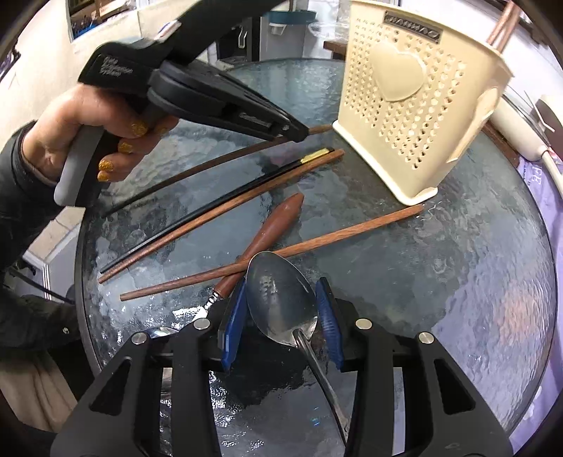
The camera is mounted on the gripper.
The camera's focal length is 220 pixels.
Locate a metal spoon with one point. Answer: (x=277, y=302)
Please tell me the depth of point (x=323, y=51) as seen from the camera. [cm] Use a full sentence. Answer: Seen from the camera, point (x=323, y=51) lies at a depth of 68.1 cm.
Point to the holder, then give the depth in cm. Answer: (x=404, y=133), 14.1 cm
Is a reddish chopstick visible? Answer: yes
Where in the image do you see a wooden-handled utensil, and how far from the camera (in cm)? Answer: (x=271, y=231), 14.0 cm
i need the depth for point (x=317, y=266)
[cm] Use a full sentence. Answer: From the viewpoint of this photo, point (x=317, y=266) is 14.2 cm away.
